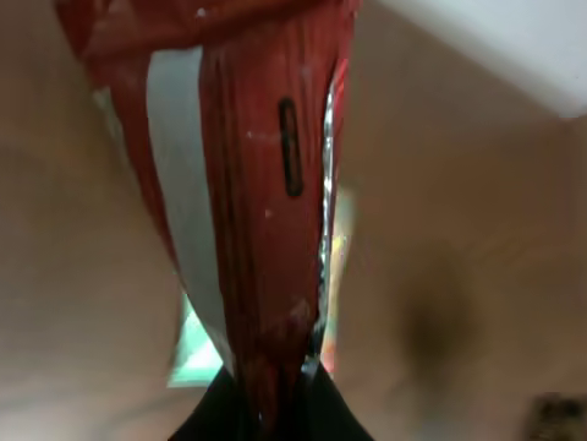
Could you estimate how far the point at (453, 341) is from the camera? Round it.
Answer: 56 cm
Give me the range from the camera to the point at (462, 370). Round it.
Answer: 57 cm
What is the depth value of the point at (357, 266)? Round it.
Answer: 47 cm
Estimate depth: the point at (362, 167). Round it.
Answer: 49 cm
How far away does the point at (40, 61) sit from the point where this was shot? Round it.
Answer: 30 cm
